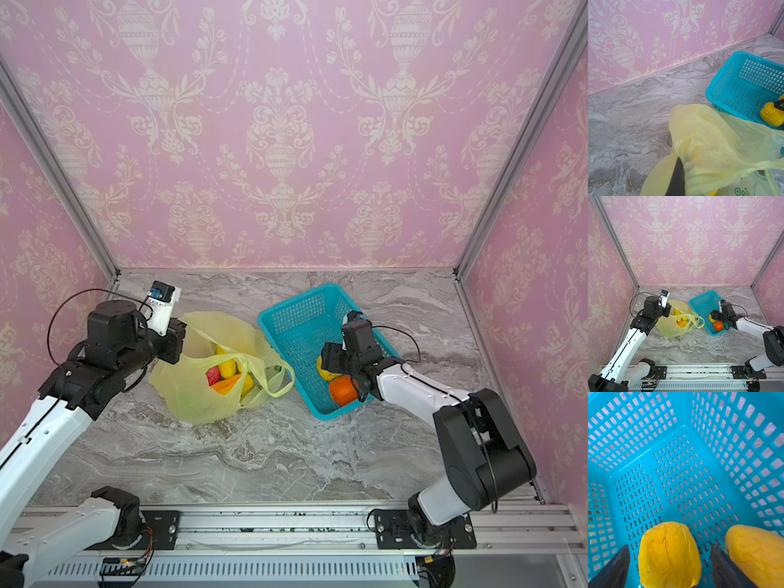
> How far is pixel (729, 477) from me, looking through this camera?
161mm
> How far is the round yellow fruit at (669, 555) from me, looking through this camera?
107mm
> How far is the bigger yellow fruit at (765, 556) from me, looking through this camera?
96mm
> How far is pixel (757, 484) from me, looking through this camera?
124mm
